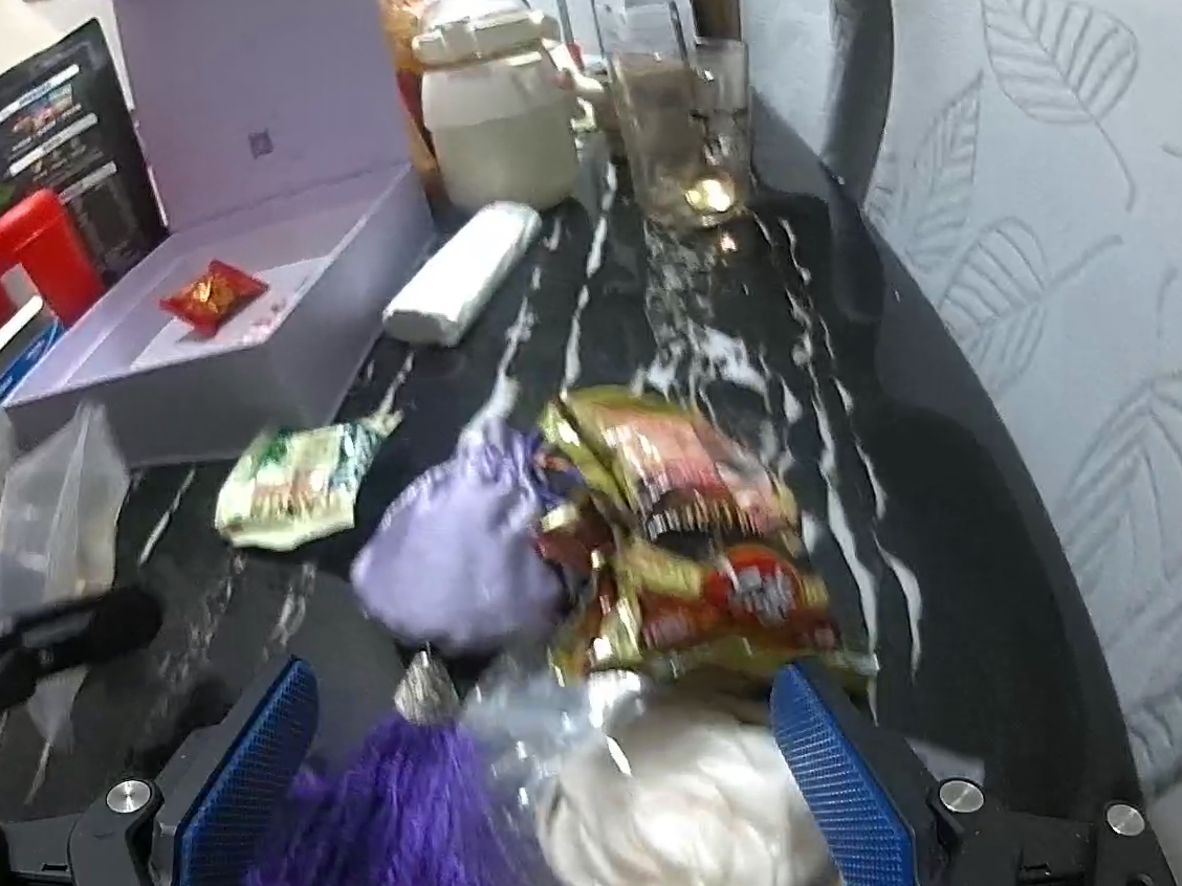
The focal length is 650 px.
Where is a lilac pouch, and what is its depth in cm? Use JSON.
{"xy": [465, 552], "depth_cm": 17.5}
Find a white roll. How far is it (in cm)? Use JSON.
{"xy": [465, 274], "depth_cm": 32.5}
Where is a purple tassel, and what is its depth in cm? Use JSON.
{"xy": [402, 845], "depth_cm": 14.1}
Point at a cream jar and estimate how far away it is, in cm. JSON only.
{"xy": [497, 123], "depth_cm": 35.5}
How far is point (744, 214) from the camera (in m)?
0.36
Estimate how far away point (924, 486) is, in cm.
19.5
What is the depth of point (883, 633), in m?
0.16
